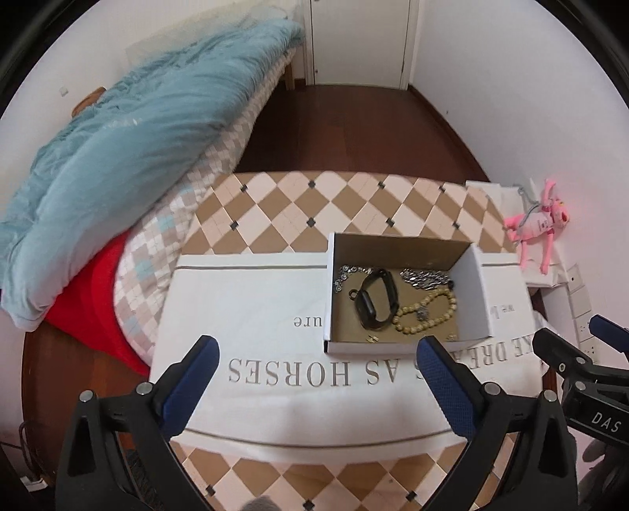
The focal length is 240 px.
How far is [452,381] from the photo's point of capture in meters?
0.075

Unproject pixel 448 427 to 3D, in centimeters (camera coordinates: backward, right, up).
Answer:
(-21.2, 16.1, -19.5)

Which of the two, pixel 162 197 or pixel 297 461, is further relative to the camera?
pixel 162 197

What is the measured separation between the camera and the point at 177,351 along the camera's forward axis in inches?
10.57

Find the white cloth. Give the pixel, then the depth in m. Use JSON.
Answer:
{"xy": [256, 299], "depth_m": 0.304}

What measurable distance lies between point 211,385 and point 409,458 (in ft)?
0.828

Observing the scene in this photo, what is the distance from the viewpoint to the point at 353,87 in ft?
5.520

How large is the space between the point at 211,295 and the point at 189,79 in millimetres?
504

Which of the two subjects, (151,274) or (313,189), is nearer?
(151,274)

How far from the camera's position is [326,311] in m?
0.220

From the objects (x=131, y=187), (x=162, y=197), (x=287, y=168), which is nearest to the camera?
(x=131, y=187)

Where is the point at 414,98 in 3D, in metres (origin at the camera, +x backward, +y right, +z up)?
(-1.602, 0.867, 1.471)

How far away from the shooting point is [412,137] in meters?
1.257

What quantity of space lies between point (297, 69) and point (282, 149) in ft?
3.749

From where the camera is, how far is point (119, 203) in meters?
0.271

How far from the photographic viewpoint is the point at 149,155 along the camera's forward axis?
29.5cm

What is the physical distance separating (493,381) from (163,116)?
0.675 meters

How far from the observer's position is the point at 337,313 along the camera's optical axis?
0.290 meters

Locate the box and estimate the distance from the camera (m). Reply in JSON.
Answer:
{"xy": [478, 275], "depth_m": 0.236}
